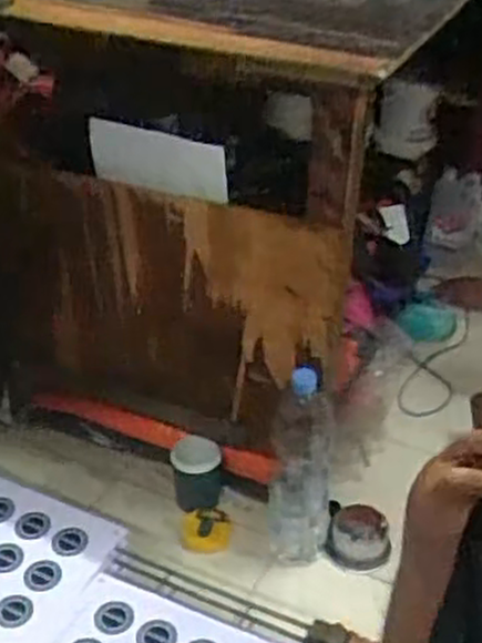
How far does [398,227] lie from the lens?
4.324 feet

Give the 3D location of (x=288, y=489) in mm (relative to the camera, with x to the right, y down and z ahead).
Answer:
(68, 239, 1237)

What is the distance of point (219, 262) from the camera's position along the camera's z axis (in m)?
1.134

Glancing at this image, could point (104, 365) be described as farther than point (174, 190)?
Yes

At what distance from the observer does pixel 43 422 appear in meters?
1.495

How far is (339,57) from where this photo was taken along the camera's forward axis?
2.574 feet

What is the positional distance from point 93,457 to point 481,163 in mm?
1097

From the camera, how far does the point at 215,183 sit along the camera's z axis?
3.681ft

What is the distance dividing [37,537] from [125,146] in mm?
498

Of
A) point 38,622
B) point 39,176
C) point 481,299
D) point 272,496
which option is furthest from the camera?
point 481,299

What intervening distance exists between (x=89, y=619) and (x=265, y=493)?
1.470ft

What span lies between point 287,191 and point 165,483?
50.1cm

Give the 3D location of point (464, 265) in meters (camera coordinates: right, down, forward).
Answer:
(0.509, -0.124, 2.050)

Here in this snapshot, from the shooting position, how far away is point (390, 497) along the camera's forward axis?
4.498 ft

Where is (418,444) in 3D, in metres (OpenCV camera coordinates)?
(0.300, 0.209, 1.491)

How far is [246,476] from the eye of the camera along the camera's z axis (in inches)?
52.35

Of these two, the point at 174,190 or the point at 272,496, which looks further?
the point at 272,496

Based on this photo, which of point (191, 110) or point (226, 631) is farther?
point (191, 110)

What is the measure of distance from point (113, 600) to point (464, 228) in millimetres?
1342

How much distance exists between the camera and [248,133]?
1282 millimetres

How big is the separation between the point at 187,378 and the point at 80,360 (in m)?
0.164

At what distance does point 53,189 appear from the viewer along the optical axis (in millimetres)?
1082

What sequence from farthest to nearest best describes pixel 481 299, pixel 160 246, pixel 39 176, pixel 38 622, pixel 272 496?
pixel 481 299 → pixel 272 496 → pixel 160 246 → pixel 39 176 → pixel 38 622
